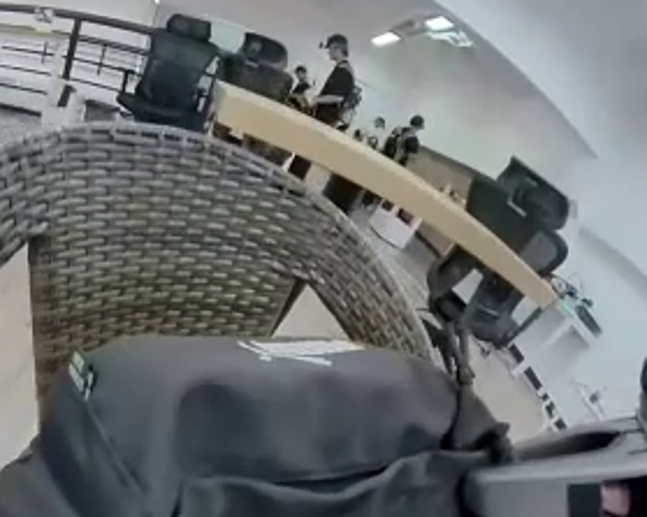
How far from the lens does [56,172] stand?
0.695ft

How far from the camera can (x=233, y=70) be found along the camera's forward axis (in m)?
2.354

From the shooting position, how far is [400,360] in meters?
0.198

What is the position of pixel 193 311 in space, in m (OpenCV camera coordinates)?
(-0.129, 0.051, 0.343)

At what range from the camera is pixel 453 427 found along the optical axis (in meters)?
0.200

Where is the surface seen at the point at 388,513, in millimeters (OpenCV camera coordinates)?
(41, 115, 149)

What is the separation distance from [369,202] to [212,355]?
5720 mm

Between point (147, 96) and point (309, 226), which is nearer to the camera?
point (309, 226)

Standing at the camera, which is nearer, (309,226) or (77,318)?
(77,318)

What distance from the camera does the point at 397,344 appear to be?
405 mm

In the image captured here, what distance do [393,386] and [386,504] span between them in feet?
0.190

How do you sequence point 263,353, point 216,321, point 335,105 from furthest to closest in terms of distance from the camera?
point 335,105
point 216,321
point 263,353

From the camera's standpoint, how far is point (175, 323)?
33.2cm

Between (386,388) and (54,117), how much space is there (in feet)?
10.427

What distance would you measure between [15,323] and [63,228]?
805mm

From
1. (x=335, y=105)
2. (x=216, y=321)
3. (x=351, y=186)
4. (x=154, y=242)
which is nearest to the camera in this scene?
(x=154, y=242)

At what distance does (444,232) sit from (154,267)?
1.233 ft

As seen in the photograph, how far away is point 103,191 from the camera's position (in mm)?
251

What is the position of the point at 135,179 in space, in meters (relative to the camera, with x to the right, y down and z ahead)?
(-0.148, -0.075, 0.274)

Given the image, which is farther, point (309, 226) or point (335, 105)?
point (335, 105)

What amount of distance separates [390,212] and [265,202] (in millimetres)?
4732

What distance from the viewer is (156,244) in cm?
30.1

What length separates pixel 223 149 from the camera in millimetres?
333
